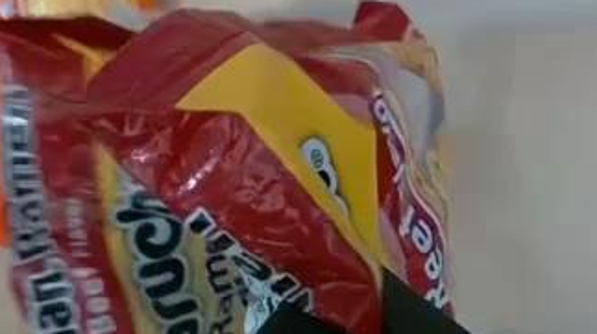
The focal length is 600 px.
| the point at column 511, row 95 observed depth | 217 mm |
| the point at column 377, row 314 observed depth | 80 mm |
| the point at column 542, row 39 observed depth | 215 mm |
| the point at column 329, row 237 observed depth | 81 mm |
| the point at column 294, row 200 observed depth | 81 mm |
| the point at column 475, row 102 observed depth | 218 mm |
